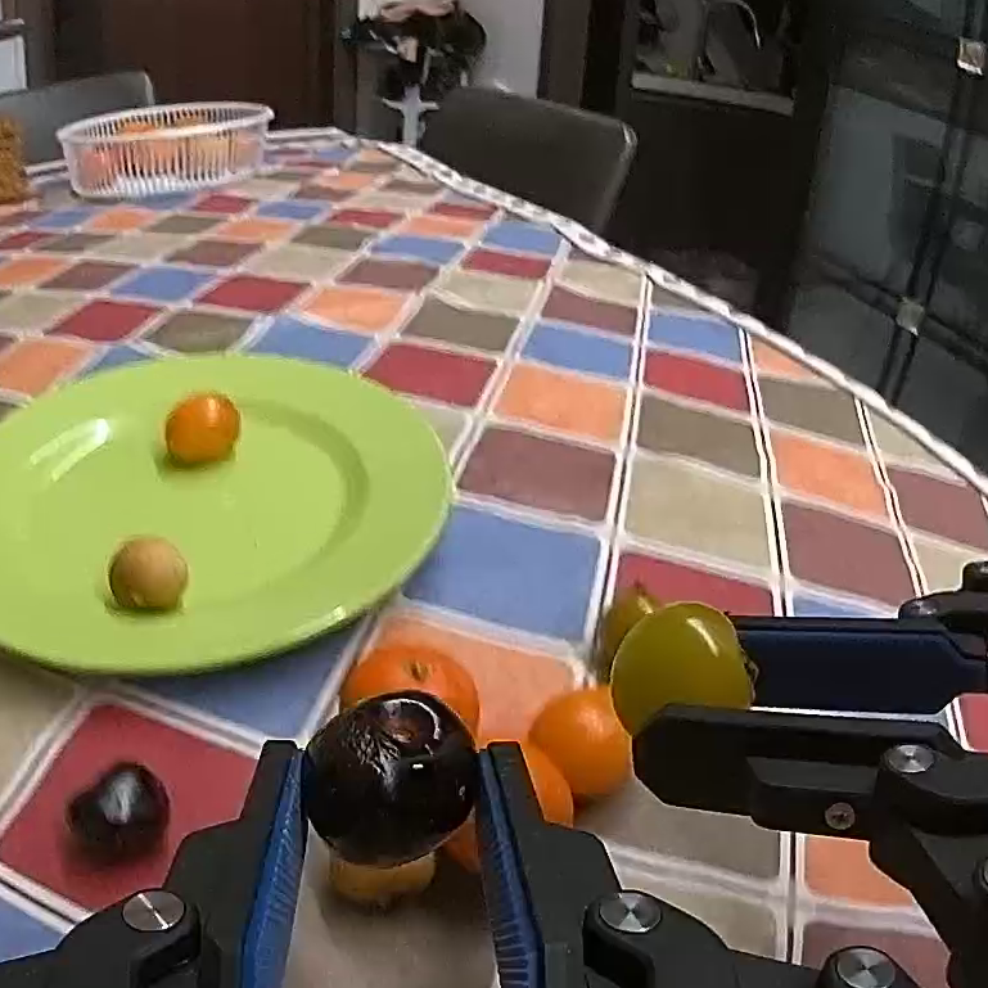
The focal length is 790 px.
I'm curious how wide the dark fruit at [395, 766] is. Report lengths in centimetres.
2.4 centimetres.
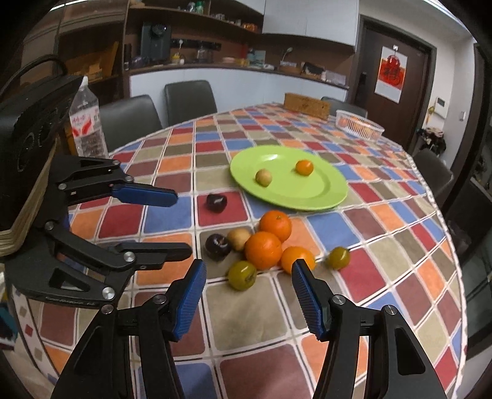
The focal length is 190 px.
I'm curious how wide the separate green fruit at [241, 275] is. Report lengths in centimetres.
2.9 centimetres.
